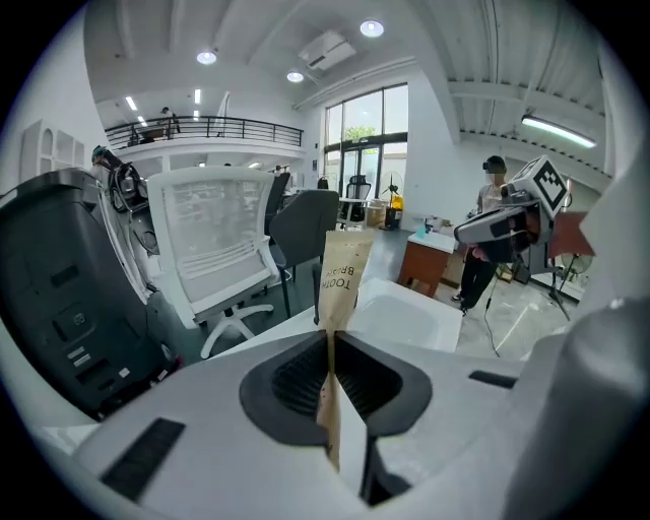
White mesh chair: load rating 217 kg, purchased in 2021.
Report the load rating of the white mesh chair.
217 kg
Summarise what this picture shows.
A fisheye view of a gripper holding a tan paper packet in a bright, high-ceilinged room with office chairs, a person in a cap and a robotic device nearby.
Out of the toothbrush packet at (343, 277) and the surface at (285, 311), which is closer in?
toothbrush packet at (343, 277)
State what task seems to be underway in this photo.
Gripping and moving a small packet
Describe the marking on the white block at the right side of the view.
It has a black-and-white square marker pattern on its face.
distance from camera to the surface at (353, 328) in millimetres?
396
